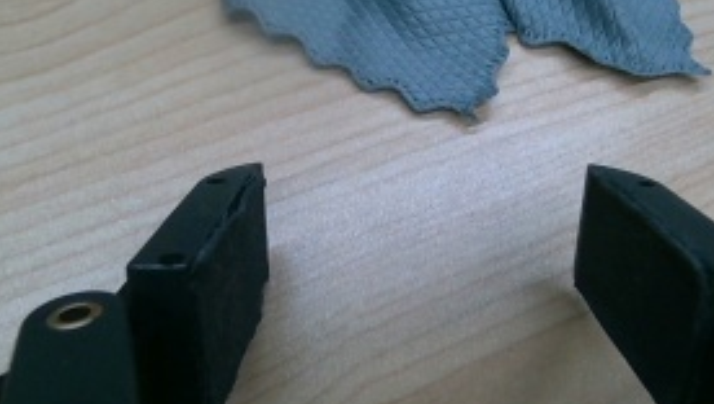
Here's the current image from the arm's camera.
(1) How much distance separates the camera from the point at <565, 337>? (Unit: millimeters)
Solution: 103 millimeters, roughly.
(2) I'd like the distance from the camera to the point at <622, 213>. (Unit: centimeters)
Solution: The camera is 7.9 centimeters from the point at <622, 213>.
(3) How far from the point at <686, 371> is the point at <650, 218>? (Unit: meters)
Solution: I get 0.019 meters.
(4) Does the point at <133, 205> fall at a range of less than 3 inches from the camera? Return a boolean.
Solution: False
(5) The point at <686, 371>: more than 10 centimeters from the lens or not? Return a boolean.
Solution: False
